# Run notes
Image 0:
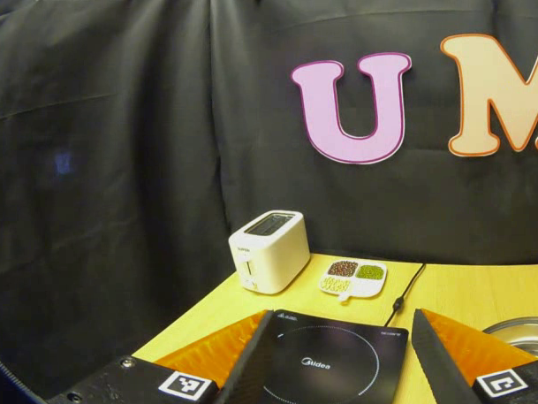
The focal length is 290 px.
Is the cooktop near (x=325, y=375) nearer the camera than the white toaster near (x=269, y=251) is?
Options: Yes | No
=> Yes
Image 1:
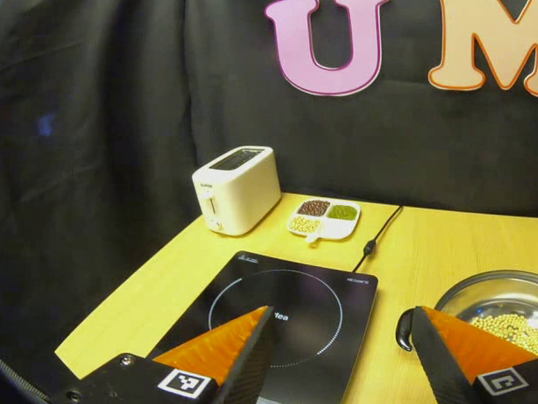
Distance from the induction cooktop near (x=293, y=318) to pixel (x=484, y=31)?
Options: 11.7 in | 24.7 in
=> 24.7 in
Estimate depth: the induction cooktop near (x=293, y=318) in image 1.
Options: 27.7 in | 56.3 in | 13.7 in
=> 13.7 in
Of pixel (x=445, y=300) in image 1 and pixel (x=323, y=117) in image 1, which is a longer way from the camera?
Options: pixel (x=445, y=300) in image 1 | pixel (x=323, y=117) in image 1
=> pixel (x=323, y=117) in image 1
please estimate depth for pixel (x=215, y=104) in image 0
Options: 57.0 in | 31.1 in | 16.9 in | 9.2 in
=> 31.1 in
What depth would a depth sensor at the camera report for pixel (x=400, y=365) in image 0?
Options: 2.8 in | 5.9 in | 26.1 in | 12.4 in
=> 12.4 in
